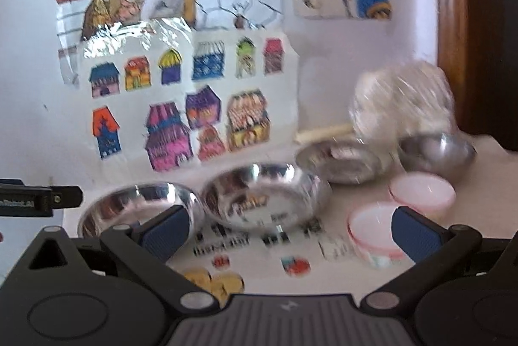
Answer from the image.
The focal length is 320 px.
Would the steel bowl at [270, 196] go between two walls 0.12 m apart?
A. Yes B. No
B.
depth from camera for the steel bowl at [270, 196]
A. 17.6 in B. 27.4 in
A.
